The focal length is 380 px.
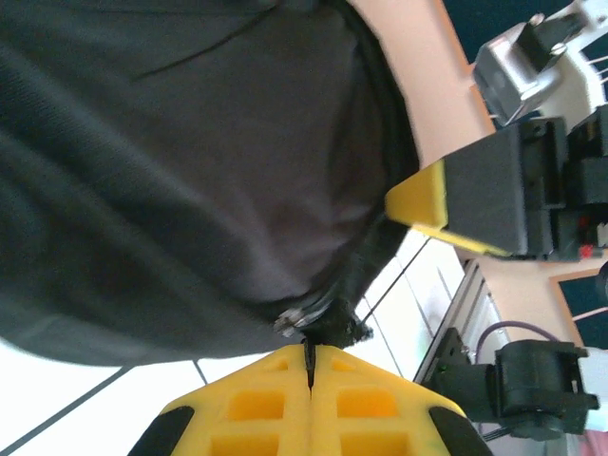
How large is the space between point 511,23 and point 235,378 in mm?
664

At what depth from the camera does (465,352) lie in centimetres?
52.0

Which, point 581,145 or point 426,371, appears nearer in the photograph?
point 581,145

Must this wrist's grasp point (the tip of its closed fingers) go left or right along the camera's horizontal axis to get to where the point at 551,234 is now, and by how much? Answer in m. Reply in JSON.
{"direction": "right", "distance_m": 0.114}

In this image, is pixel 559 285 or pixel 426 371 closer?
pixel 426 371

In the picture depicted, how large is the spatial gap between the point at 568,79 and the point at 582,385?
0.295 metres

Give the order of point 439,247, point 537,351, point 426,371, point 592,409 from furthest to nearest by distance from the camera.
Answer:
point 439,247 > point 426,371 > point 537,351 > point 592,409

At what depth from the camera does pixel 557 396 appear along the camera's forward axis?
34.2 centimetres

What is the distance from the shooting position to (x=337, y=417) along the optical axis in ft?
0.204

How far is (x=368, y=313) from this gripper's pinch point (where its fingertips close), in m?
0.312

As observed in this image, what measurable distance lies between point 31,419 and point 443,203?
0.218 m

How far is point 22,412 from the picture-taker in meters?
0.171

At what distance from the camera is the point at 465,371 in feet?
1.390

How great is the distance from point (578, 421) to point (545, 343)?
7.2 cm

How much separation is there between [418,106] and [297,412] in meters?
0.665

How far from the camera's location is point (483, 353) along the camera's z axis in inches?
23.23

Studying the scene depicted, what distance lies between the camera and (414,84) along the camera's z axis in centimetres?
63.9

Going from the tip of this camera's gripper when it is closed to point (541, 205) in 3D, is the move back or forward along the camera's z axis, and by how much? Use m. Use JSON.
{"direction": "forward", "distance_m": 0.074}

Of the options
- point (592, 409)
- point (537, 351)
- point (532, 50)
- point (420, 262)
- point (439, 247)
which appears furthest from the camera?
point (439, 247)

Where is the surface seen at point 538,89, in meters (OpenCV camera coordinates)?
(0.121, -0.072, 0.191)

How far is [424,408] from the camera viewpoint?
0.210 feet

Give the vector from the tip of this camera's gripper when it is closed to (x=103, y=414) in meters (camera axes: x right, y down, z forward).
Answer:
(-0.105, 0.062, 0.100)

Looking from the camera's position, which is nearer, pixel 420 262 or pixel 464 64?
pixel 420 262

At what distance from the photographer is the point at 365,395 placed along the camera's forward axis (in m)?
0.072

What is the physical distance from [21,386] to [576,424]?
425mm

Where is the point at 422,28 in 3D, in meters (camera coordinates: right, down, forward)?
(0.196, -0.328, 0.608)

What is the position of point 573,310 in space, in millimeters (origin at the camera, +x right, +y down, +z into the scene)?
(462, 136, 633)
